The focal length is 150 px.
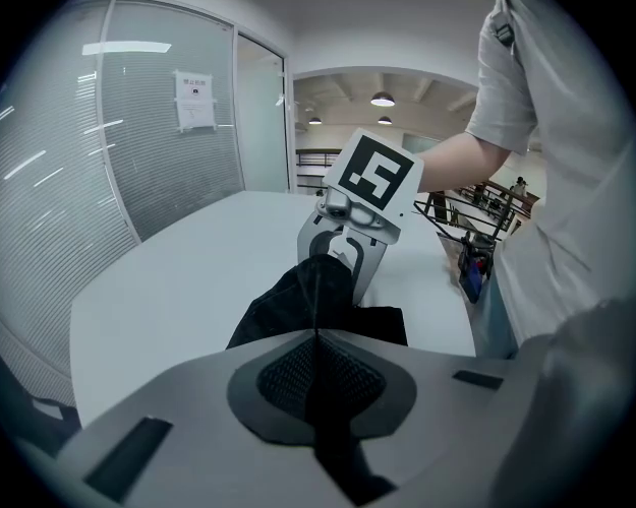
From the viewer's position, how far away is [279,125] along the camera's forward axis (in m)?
1.517

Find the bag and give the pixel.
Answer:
[290, 299]

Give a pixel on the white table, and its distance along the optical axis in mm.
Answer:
(187,279), 276 mm

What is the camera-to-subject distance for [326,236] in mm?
205

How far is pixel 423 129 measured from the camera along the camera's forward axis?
314.5 centimetres

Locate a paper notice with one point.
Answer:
(194, 100)

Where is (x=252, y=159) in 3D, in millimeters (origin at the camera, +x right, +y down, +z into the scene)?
(-662, -975, 1349)

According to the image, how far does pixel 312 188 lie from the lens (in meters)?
2.283

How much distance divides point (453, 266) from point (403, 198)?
34.3 cm

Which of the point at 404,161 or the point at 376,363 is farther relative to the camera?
the point at 404,161

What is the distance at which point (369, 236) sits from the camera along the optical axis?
175 mm

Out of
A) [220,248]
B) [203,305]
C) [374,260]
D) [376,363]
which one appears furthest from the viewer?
[220,248]

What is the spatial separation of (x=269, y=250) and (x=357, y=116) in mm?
5388

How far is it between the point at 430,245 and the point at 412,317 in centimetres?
28.3

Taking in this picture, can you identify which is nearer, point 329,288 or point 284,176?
point 329,288

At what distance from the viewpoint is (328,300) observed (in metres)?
0.139

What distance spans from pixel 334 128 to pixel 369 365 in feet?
19.313

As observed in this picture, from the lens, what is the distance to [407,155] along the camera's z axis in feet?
0.363

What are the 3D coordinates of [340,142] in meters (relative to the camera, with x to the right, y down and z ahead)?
(0.731, -3.618, 4.307)

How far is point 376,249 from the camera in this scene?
0.587ft
